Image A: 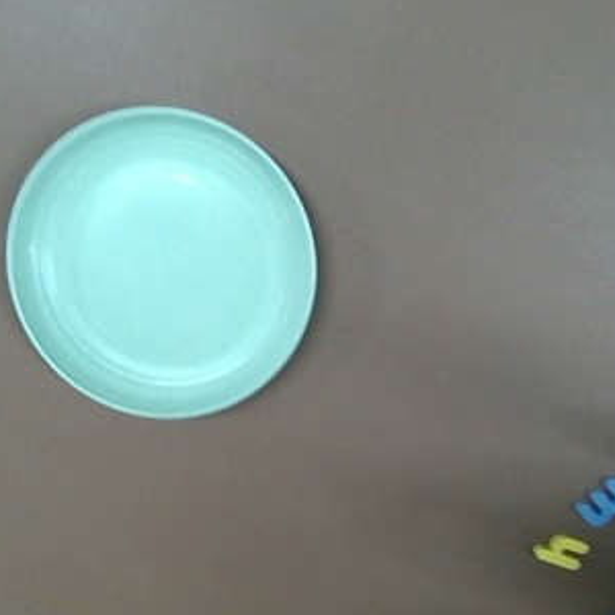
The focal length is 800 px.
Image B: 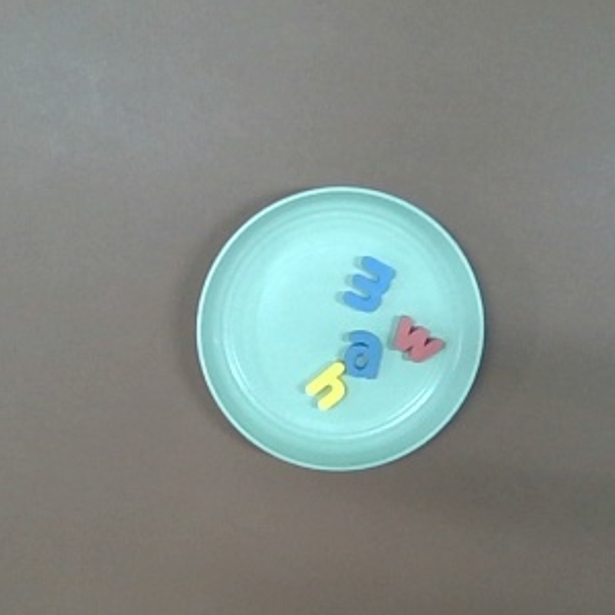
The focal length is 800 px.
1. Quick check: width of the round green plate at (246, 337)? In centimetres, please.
20.0 cm
